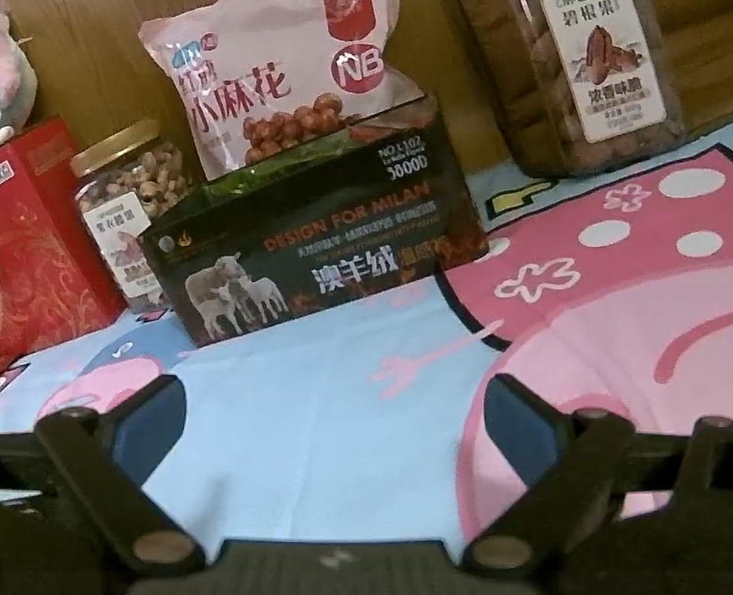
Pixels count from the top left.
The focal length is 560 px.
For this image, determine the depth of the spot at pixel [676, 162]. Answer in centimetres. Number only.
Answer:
30.9
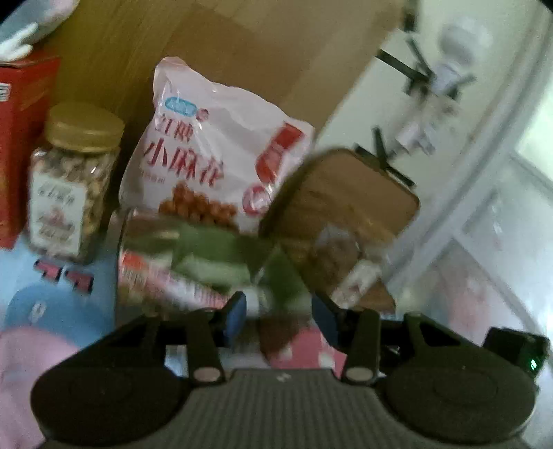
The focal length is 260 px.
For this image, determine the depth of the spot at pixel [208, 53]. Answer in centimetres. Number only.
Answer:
23.6
